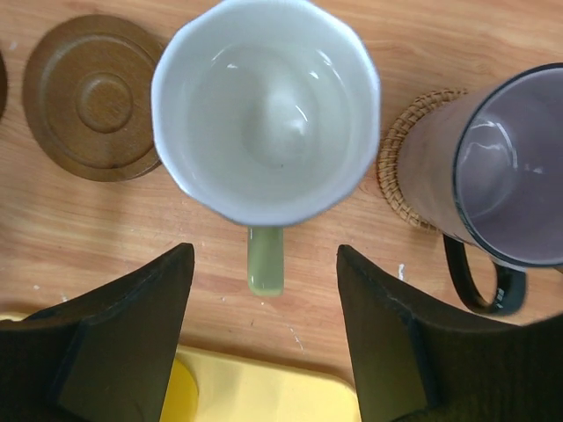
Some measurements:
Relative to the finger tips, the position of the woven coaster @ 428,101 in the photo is higher.
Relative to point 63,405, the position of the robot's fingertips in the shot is higher.
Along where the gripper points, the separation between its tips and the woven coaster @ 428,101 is 12.2 centimeters.
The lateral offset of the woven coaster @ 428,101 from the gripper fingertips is 10.7 centimeters to the right.
